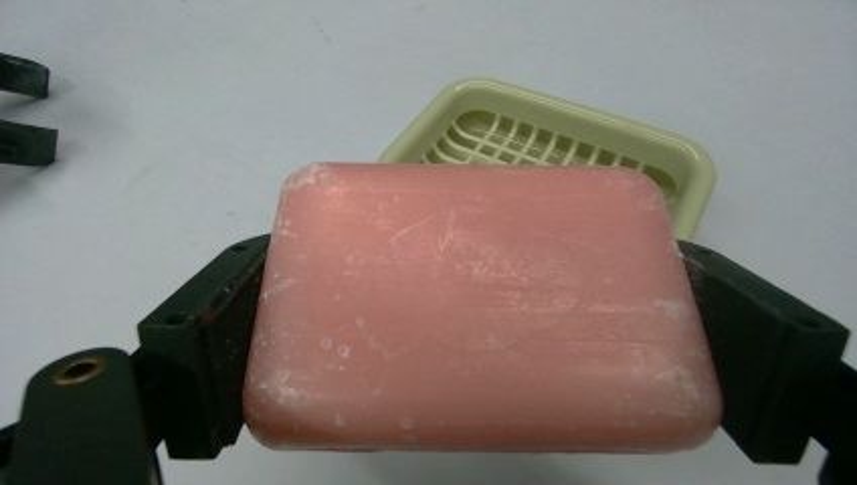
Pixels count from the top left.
How much jaw opening does the pink soap require? Write numbers in words.
five centimetres
How much length does the pink soap have? Write numbers in words.
seven centimetres
Work out how far the pink soap is from the camera's viewpoint. Write numbers in words.
seven centimetres
